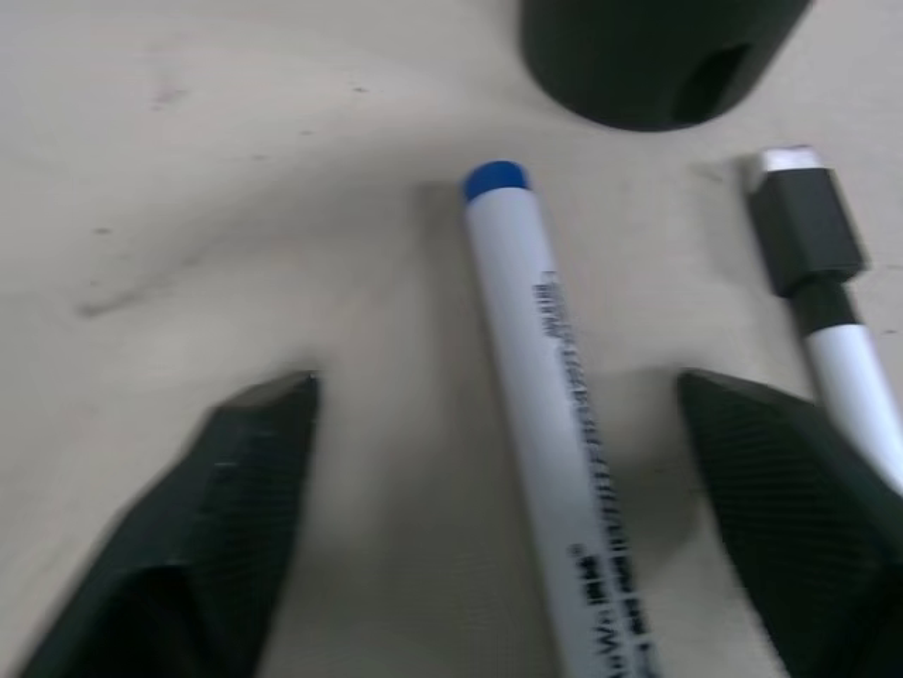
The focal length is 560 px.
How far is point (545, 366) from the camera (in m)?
0.092
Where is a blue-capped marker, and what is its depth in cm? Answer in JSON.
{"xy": [603, 639], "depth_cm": 7.9}
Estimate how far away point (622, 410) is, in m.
0.103
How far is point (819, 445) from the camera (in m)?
0.066
